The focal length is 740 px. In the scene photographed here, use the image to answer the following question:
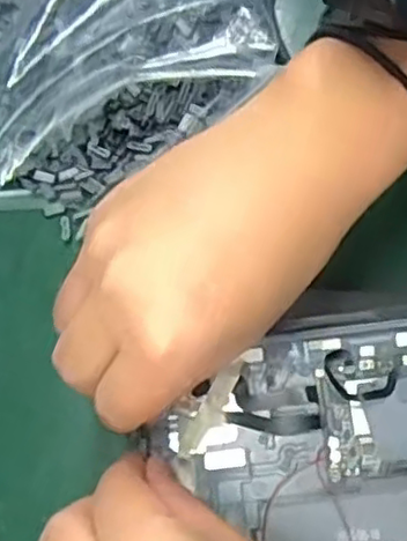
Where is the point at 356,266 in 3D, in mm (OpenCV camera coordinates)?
(68, -2, 323)

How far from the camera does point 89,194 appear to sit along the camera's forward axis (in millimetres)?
343

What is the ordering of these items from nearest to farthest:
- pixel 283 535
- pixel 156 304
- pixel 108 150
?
pixel 156 304, pixel 283 535, pixel 108 150

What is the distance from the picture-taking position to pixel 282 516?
10.84 inches

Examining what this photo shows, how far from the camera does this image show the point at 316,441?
0.280 metres

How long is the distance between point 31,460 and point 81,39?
19.0 cm

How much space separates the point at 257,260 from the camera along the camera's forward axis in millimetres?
222

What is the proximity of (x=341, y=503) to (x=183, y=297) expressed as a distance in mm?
114

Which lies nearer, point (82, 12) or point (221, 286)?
point (221, 286)

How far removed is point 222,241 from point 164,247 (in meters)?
0.017

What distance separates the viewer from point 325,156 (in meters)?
0.228

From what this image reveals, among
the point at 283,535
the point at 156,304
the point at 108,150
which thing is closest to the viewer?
the point at 156,304

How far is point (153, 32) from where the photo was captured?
1.158ft

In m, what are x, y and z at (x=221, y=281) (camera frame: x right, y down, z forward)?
(0.005, 0.003, 0.219)

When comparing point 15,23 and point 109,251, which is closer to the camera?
point 109,251

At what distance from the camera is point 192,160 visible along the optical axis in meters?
0.232

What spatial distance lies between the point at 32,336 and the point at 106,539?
12.9 cm

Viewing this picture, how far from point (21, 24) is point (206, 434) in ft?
0.707

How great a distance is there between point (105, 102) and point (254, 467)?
0.175m

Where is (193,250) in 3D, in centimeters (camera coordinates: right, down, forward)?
(-0.3, -0.6, 22.0)

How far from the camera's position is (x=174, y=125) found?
0.346 m

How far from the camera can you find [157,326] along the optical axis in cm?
21.5

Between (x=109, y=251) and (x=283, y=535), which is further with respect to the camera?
(x=283, y=535)
